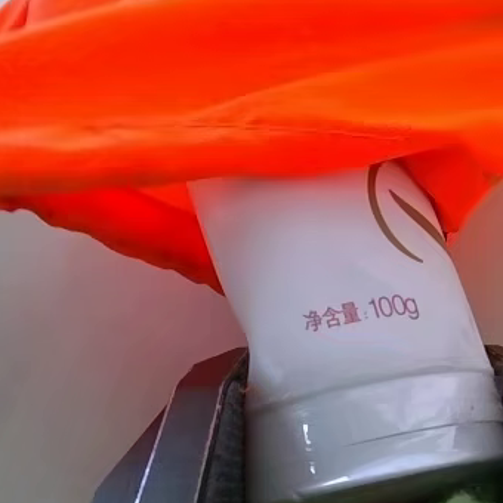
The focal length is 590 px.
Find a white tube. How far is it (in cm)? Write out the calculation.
Pixel: (341, 333)
Edge pixels: (326, 178), (384, 498)
Apparent size = √((384 - 326)² + (498 - 178)²) = 325 px
Actual size ≈ 4.7 cm
Distance = focal length · actual size / apparent size = 590 · 4.7 / 325 = 8.5 cm
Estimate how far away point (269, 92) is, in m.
0.086
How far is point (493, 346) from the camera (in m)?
0.095
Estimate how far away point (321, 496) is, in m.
0.071
